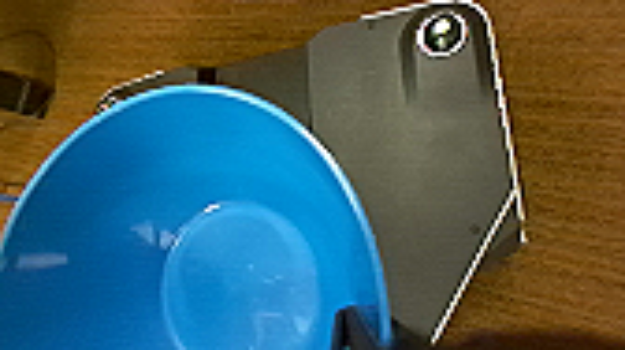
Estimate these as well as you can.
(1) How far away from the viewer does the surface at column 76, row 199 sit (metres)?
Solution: Roughly 0.157 m
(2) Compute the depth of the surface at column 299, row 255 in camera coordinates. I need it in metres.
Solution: Roughly 0.168 m
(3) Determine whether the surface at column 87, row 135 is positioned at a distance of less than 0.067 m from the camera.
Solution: No
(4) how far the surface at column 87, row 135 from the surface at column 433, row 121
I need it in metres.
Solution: Roughly 0.353 m
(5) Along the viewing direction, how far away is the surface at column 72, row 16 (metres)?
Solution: Roughly 0.915 m
